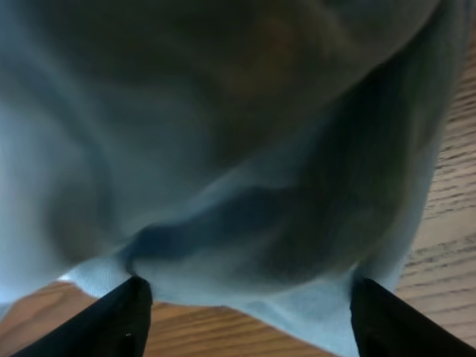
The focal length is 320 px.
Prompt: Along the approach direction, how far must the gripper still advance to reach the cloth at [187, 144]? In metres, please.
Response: 0.027 metres

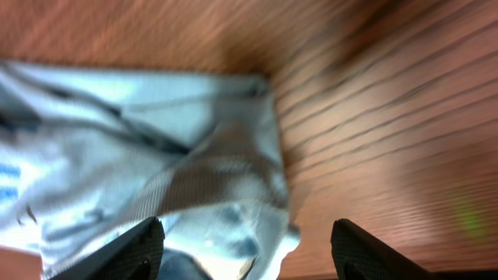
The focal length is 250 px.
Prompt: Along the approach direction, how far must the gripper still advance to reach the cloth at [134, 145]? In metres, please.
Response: 0.059 metres

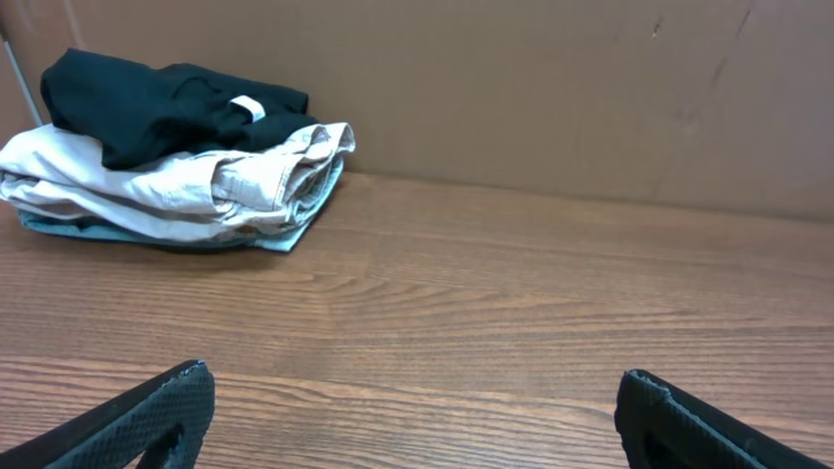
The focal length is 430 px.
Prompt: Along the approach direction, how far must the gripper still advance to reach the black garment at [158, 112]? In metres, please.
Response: 0.280 metres

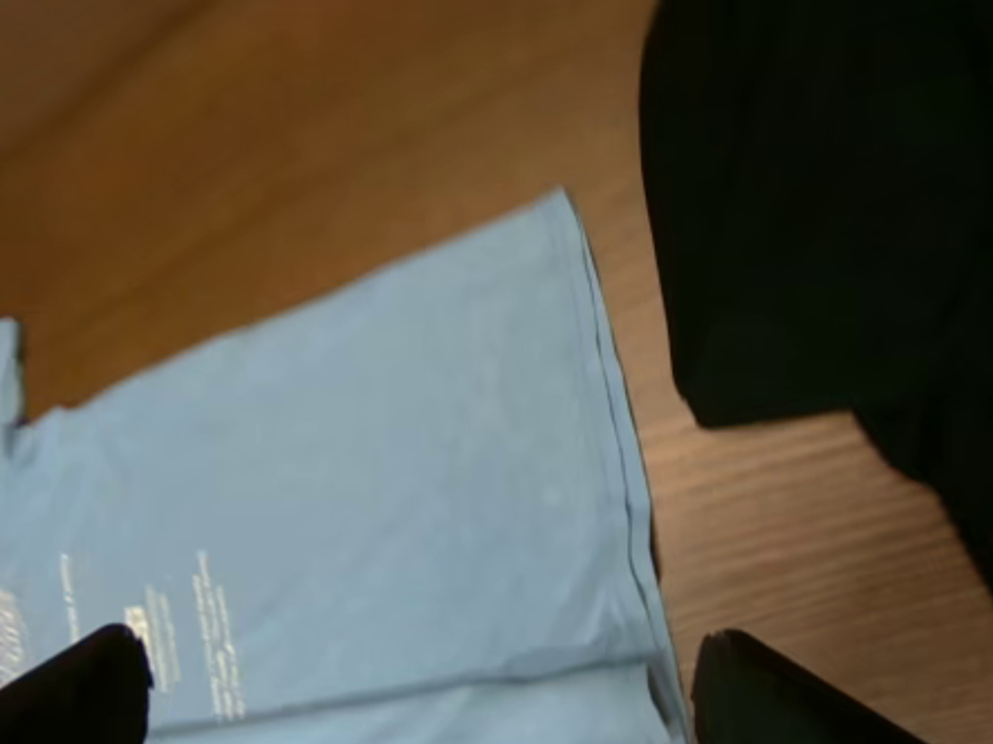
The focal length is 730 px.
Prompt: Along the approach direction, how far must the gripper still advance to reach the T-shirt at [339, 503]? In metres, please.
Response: 0.280 metres

